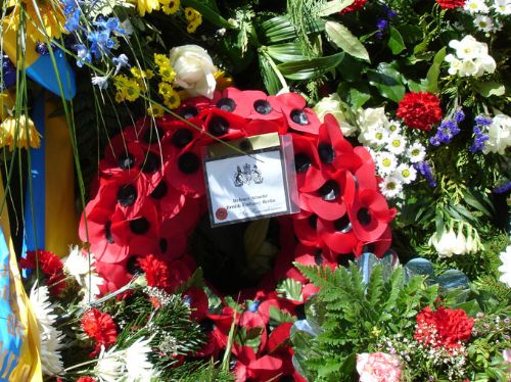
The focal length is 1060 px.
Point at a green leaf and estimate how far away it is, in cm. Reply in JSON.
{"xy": [310, 66], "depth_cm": 157.0}
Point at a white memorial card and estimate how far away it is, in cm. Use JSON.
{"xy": [248, 186], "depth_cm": 146.2}
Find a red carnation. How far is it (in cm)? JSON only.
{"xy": [443, 327], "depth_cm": 127.5}
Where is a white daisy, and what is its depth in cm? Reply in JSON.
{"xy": [47, 331], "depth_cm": 128.8}
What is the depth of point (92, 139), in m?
1.46
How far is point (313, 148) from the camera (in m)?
1.47
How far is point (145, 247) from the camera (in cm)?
145.0
